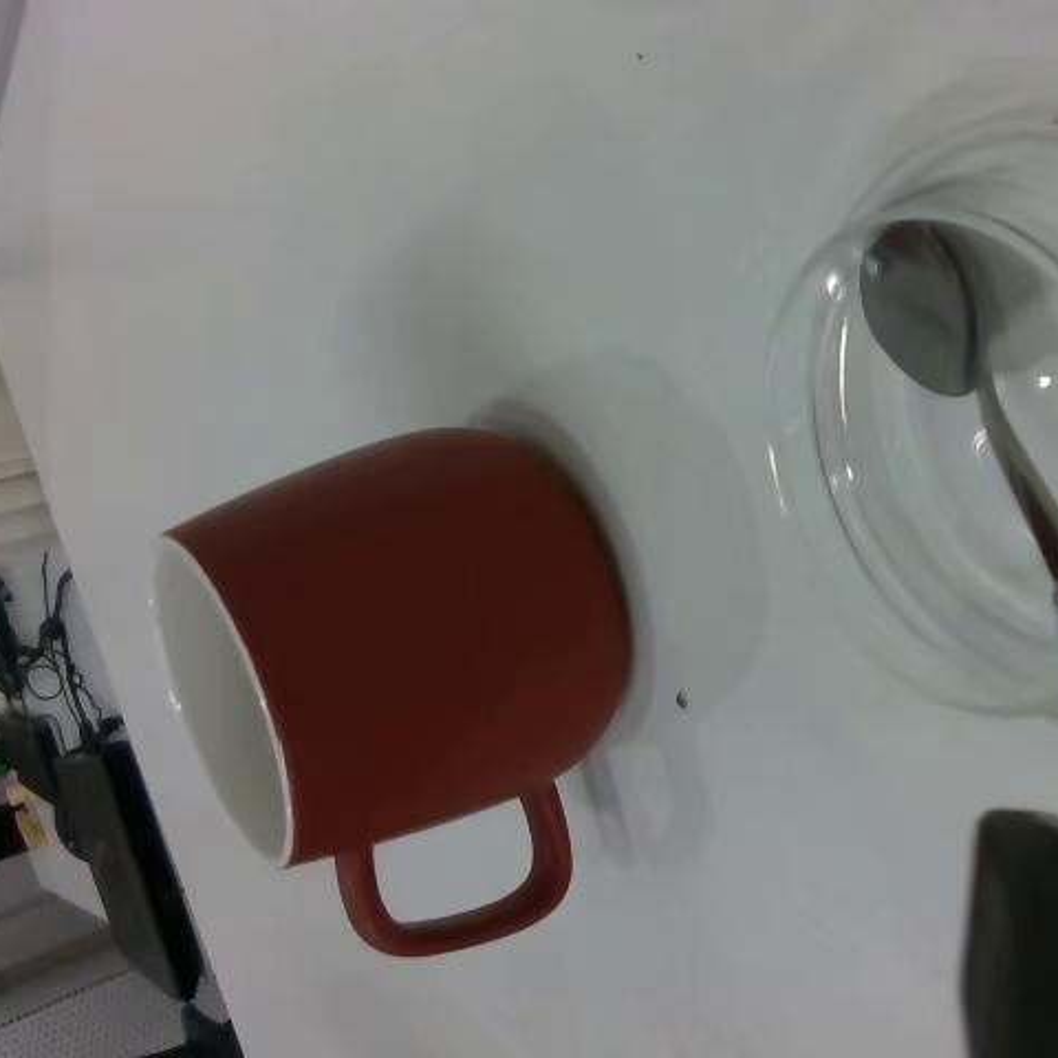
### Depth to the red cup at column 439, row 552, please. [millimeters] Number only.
284

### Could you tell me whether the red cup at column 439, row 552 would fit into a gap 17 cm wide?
Yes.

